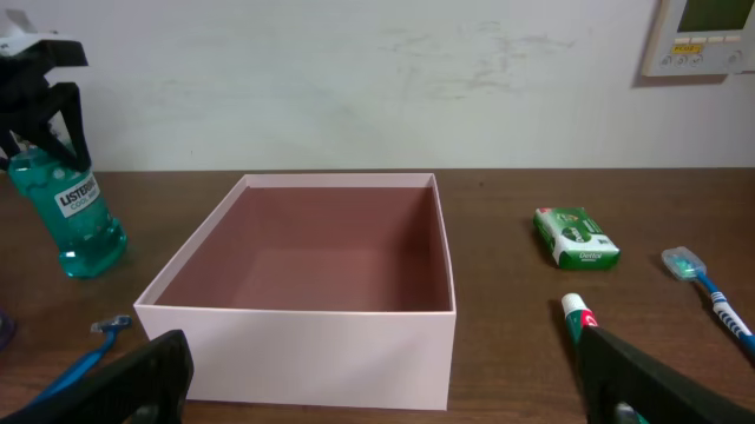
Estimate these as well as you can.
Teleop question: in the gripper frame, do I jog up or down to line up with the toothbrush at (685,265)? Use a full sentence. To aim directly at the toothbrush at (685,265), the end effector must shift, in its own frame, down.
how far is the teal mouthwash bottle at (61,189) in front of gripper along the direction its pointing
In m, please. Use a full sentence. Projected onto the approach axis, the distance from the fingertips to the teal mouthwash bottle at (61,189) comes to 0.266m.
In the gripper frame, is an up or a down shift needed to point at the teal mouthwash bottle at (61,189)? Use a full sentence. For pointing at the teal mouthwash bottle at (61,189), the required vertical shift in the gripper's own frame is down.
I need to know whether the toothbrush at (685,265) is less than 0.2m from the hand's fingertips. no
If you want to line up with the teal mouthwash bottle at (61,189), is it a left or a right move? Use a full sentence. The lateral correction needed for the teal mouthwash bottle at (61,189) is to the left.
